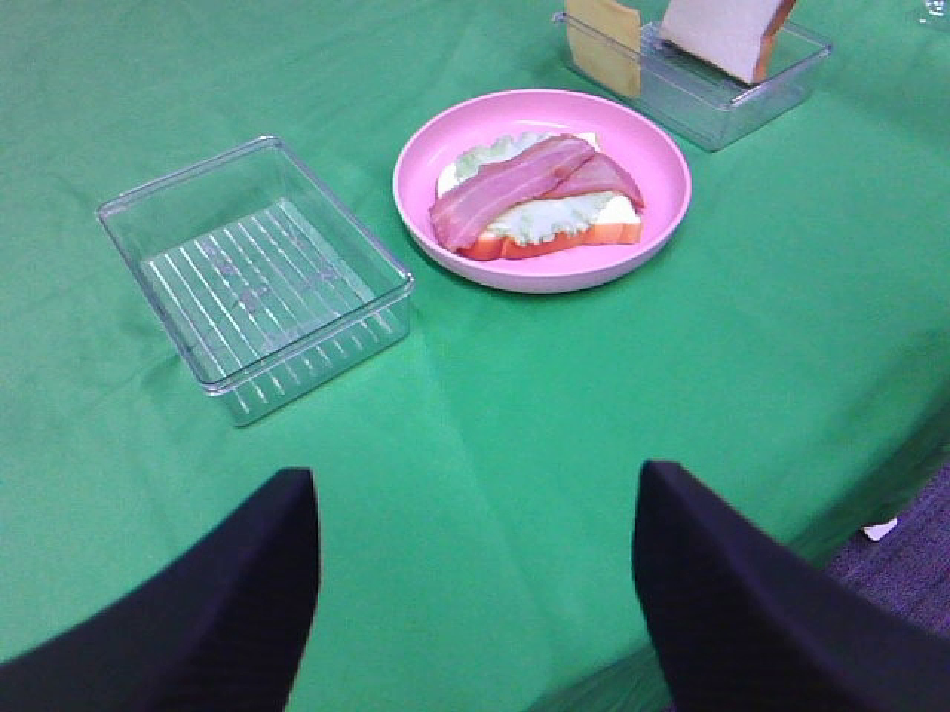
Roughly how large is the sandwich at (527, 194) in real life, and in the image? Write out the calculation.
Real size ≈ 14.6 cm
Edge pixels: (431, 207), (634, 181)
Size in the image = √((634 − 431)² + (207 − 181)²) = 205 px
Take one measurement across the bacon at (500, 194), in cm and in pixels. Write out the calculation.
Real size ≈ 13.8 cm
Edge pixels: (431, 210), (619, 167)
Size in the image = √((619 − 431)² + (210 − 167)²) = 193 px
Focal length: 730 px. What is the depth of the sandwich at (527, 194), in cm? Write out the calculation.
Distance from the camera = focal length × real size / size in the image = 730 × 14.6 / 205 = 52.0 cm
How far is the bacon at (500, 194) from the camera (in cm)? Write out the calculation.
Distance from the camera = focal length × real size / size in the image = 730 × 13.8 / 193 = 52.2 cm
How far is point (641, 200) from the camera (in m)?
0.521
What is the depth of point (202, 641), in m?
0.072
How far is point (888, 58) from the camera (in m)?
0.666
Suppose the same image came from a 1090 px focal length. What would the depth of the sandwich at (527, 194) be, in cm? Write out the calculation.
Distance from the camera = focal length × real size / size in the image = 1090 × 14.6 / 205 = 77.6 cm
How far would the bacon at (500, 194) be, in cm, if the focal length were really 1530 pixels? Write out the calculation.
Distance from the camera = focal length × real size / size in the image = 1530 × 13.8 / 193 = 109.4 cm
